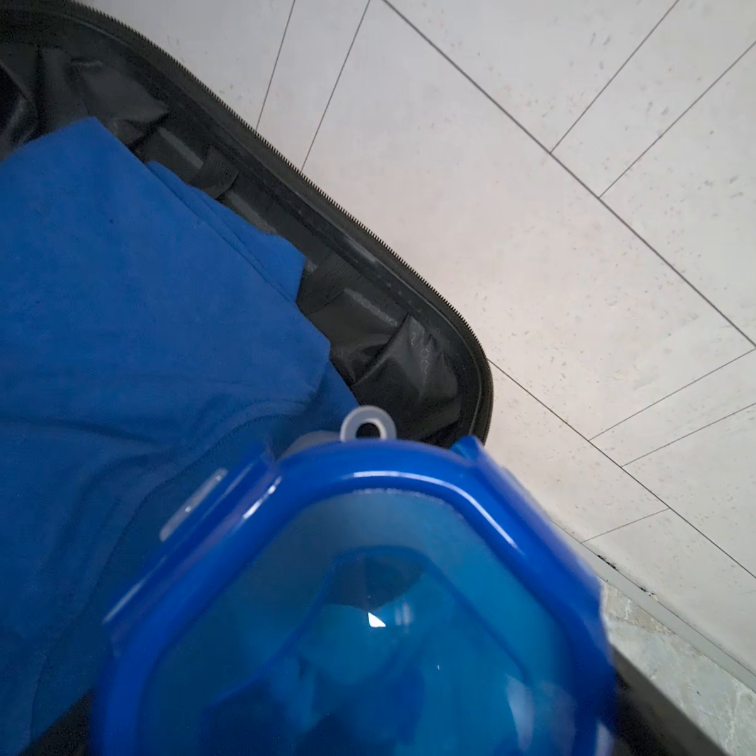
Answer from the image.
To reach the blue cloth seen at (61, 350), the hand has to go left.
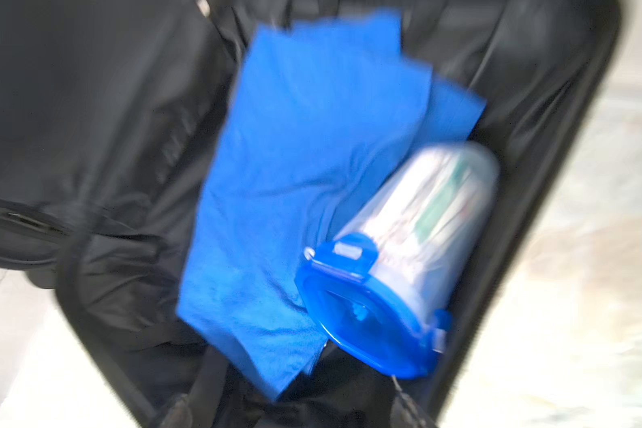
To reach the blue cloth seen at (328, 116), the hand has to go right.
